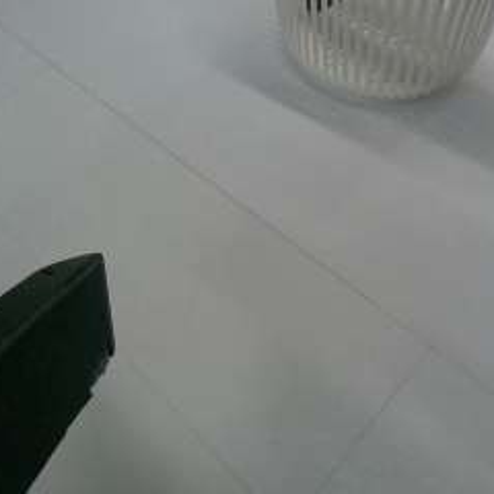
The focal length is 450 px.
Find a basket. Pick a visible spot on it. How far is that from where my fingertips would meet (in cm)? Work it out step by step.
Where the fingertips would meet: at (324, 281), depth ≈ 11.2 cm
Basket: at (387, 48), depth ≈ 22.3 cm
Forward = object depth − fingertip depth = 22.3 − 11.2 = 11.1 cm
Right of the fingertips ≈ 4.1 cm
Down from the fingertips ≈ -10.8 cm
Total distance = √(forward² + right² + down²) = √(11.1² + 4.1² + (-10.8)²) = 16.0 cm
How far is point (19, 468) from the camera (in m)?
0.063
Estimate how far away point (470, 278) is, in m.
0.203
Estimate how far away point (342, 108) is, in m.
0.261
